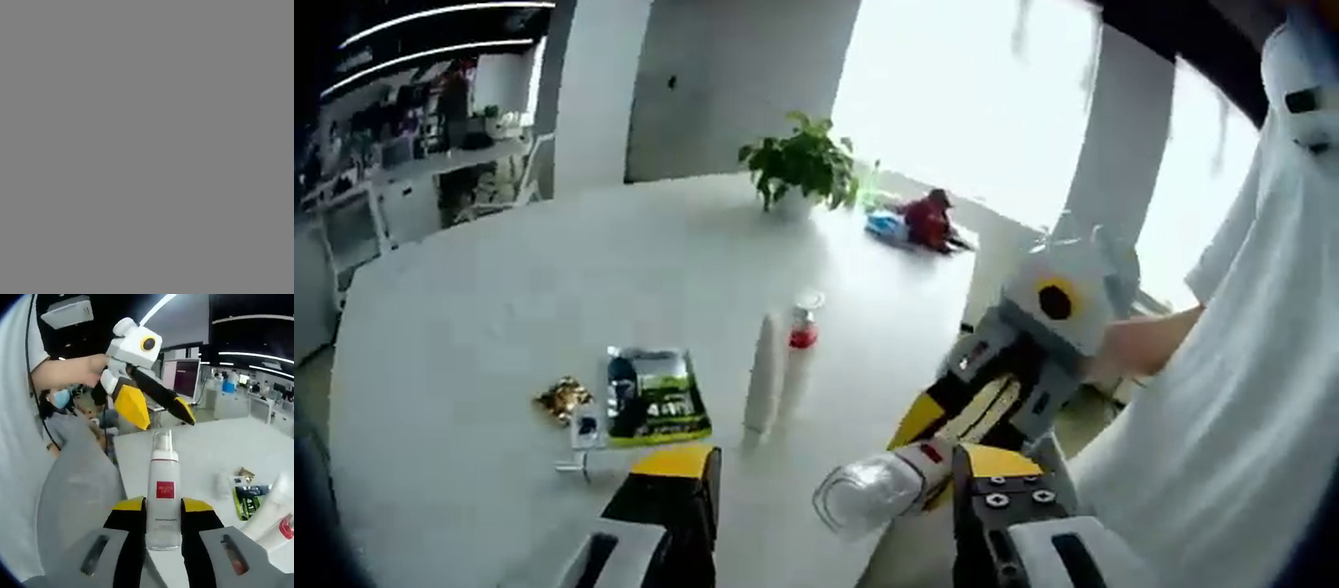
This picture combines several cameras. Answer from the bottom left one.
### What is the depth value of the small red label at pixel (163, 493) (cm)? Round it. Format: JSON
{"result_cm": 10}

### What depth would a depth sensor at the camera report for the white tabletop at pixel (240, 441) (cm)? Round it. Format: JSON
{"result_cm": 59}

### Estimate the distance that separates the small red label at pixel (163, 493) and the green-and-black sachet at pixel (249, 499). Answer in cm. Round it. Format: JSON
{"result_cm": 32}

